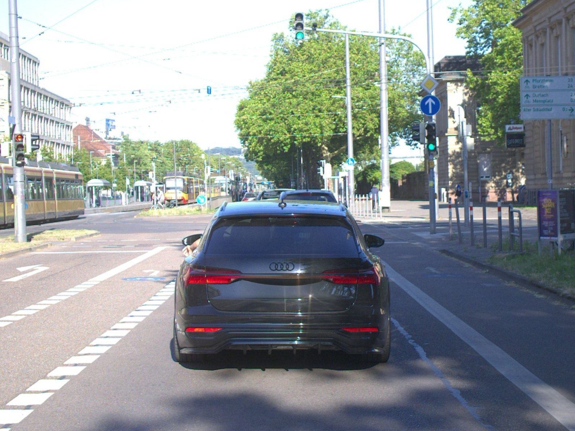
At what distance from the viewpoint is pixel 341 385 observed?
9.77m

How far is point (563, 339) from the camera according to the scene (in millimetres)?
12500

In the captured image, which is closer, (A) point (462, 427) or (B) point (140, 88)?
(A) point (462, 427)

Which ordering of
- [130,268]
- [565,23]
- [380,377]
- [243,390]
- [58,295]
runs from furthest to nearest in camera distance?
[565,23] > [130,268] > [58,295] > [380,377] > [243,390]

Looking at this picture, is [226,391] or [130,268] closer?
[226,391]

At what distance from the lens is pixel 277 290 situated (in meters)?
9.82

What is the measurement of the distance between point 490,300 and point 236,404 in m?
8.42

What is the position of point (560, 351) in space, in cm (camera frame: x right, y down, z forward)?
(255, 126, 1167)

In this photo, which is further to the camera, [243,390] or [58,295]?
[58,295]

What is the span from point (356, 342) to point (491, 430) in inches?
80.0

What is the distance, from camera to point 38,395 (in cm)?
926

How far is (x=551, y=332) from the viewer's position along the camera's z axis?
42.9ft

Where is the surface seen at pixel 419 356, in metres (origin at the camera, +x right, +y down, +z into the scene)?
(1.21, 1.27, 11.43)

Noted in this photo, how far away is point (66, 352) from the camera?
11.7 m

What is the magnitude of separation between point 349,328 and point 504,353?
2.41 metres

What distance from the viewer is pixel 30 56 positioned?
36.2 meters

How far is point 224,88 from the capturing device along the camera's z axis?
163ft

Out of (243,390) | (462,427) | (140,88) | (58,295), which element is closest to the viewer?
(462,427)

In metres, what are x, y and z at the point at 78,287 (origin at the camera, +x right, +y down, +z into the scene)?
(-3.16, 1.09, 18.94)

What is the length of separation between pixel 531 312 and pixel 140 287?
6497 mm

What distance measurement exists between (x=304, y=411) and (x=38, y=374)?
280cm

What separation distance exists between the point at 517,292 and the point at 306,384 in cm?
874

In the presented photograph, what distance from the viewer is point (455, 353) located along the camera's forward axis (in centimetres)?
1165
